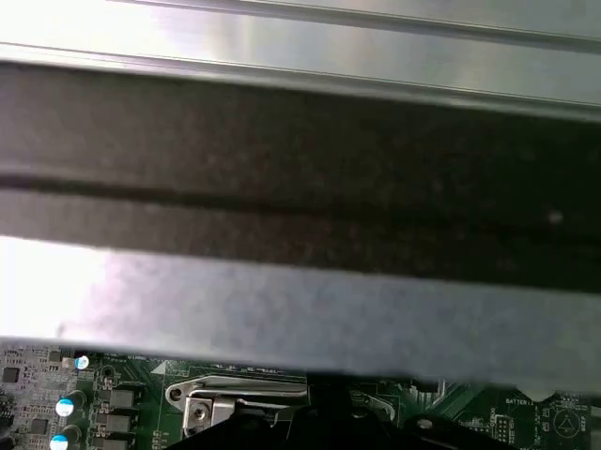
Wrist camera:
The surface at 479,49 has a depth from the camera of 208 mm.
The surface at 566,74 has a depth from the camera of 208 mm.
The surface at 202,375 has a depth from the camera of 167 mm.
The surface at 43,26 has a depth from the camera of 205 mm.
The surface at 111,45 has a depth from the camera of 205 mm.
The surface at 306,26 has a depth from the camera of 207 mm.
